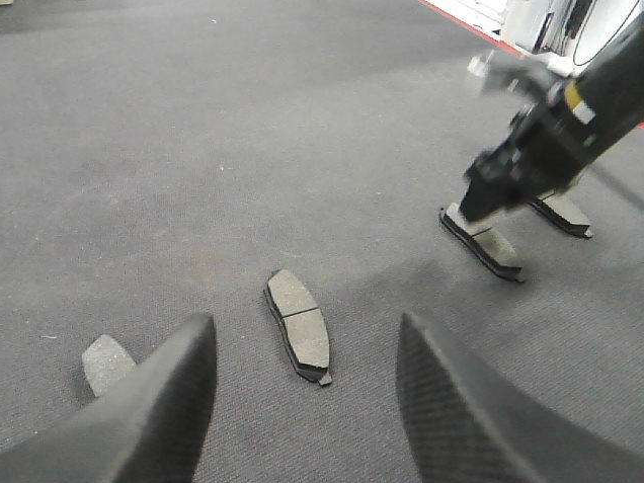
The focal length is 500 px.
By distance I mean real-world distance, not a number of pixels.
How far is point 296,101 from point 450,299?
1.201 feet

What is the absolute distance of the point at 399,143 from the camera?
0.64 m

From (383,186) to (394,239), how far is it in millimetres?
85

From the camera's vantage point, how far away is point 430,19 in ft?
3.18

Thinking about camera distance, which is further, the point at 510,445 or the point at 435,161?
the point at 435,161

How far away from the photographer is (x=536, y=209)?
57.3 centimetres

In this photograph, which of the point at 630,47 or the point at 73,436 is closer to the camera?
the point at 73,436

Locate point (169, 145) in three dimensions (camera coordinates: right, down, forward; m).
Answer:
(-0.179, -0.113, 0.579)

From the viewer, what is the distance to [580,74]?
0.37 meters

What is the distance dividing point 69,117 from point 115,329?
0.33 meters

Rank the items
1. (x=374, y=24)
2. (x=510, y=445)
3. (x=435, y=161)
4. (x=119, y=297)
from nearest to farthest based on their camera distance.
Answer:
(x=510, y=445), (x=119, y=297), (x=435, y=161), (x=374, y=24)

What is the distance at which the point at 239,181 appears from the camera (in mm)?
546

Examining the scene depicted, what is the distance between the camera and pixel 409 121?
2.248 ft

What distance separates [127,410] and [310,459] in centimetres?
30.2

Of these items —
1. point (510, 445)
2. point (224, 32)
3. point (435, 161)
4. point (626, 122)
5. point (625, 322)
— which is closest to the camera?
point (510, 445)

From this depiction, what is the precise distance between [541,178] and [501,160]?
35mm

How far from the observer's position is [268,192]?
53.9 cm

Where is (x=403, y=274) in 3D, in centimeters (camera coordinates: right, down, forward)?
(7.7, 3.2, 47.9)

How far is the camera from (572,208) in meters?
0.56

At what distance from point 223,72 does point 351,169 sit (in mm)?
280

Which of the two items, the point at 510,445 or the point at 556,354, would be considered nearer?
the point at 510,445

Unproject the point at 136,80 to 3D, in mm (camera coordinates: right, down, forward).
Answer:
(-256, -222, 675)

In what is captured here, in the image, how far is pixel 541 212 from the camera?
56.9 centimetres
